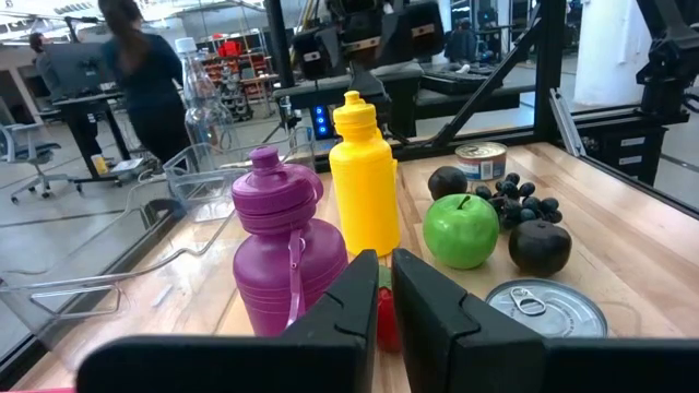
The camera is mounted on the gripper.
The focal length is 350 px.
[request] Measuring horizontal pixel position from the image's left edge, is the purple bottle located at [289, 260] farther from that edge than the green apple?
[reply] no
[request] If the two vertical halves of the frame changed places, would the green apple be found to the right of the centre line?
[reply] no
